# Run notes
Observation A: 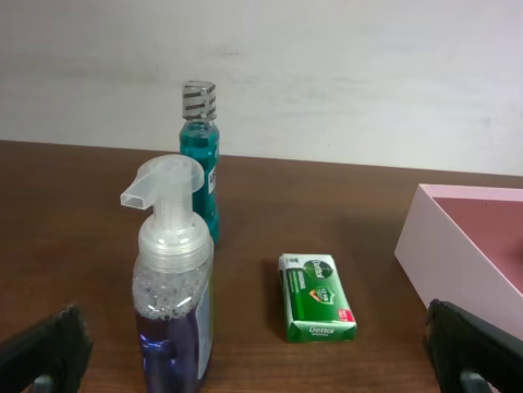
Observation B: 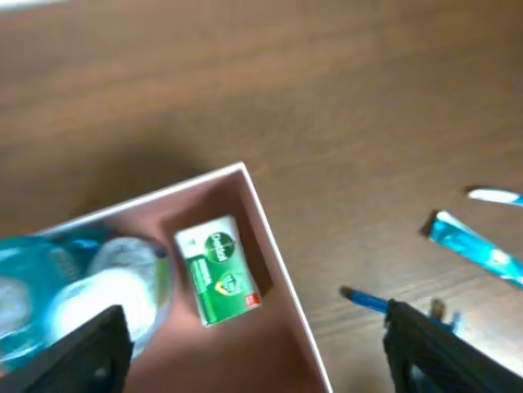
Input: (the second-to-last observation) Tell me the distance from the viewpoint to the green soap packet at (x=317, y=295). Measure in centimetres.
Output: Approximately 31.0 cm
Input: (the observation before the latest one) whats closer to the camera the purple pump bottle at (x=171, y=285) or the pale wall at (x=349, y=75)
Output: The purple pump bottle
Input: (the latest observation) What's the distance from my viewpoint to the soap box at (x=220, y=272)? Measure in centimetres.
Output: Approximately 31.8 cm
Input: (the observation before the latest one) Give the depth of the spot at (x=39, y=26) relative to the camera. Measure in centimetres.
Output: Approximately 53.7 cm
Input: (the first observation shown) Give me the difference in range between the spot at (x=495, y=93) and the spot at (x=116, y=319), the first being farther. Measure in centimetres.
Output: Approximately 28.2 cm
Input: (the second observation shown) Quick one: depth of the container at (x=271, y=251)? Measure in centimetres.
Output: Approximately 27.7 cm
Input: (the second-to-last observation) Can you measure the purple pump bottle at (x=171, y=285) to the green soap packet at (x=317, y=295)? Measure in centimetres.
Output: Approximately 15.7 cm
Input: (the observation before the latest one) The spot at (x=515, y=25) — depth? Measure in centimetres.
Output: Approximately 53.7 cm
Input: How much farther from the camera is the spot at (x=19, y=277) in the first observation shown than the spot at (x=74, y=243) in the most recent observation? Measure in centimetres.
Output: 5.2 cm
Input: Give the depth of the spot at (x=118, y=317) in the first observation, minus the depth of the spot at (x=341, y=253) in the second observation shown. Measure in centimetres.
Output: -5.8 cm
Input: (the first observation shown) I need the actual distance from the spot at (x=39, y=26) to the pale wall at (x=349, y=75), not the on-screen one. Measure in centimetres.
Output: Approximately 48.8 cm
